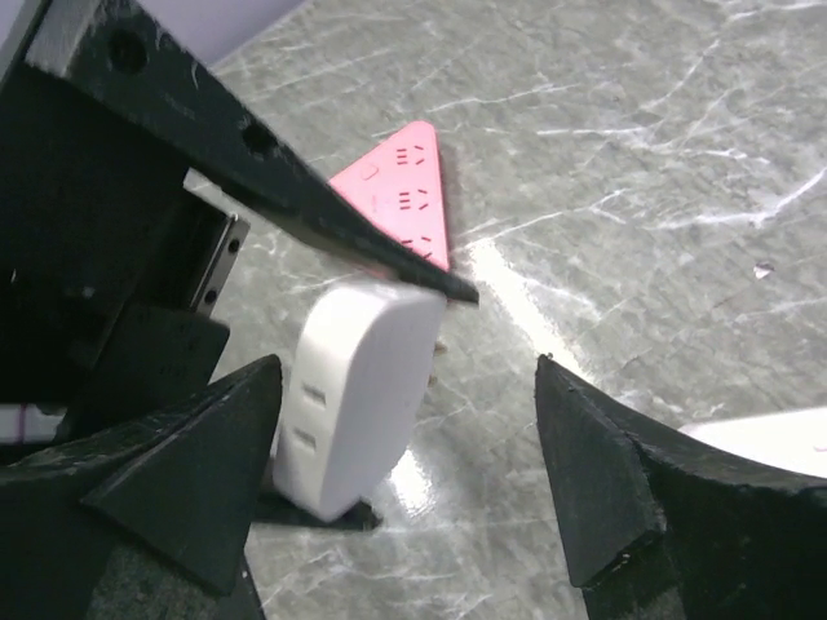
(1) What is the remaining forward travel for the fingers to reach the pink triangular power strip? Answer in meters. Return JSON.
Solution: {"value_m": 0.248}
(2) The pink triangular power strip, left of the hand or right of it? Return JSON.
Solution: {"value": "left"}
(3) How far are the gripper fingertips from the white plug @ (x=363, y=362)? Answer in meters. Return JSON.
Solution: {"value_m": 0.025}
